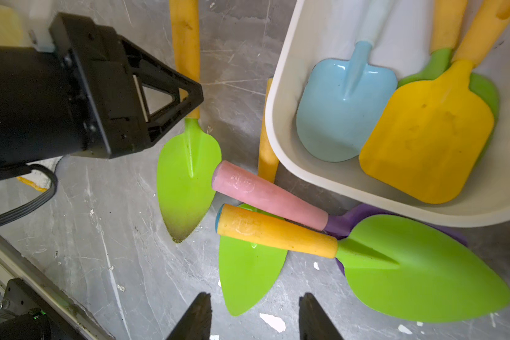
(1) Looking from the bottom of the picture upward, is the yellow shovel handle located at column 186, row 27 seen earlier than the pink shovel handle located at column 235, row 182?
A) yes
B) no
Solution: B
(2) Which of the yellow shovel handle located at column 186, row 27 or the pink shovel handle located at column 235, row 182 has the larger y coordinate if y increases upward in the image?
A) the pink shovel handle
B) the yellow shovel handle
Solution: B
